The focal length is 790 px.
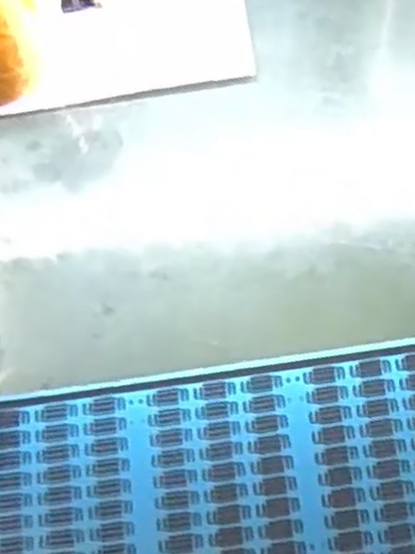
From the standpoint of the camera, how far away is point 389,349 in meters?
0.467

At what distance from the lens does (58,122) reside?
548 millimetres

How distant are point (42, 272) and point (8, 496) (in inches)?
5.53

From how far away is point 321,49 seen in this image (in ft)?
1.820

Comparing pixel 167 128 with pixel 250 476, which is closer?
pixel 250 476

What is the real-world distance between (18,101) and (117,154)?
3.16 inches

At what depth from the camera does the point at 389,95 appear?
0.541 metres

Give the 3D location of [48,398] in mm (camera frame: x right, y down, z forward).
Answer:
(-94, 73, 479)

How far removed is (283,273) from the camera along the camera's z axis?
491 millimetres

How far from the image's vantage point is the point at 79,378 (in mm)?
485

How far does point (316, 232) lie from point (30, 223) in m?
0.187

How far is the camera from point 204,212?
52.0cm

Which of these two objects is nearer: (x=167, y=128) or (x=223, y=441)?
(x=223, y=441)

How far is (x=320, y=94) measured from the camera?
54.5 cm

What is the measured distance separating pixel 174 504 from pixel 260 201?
201 mm

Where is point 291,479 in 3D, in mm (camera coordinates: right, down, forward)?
(48, 116, 445)

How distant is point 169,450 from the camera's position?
45.8cm

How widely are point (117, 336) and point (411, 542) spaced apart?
213 mm

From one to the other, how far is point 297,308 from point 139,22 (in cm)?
25.4

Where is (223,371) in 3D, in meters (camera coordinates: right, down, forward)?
(0.010, 0.057, 0.472)
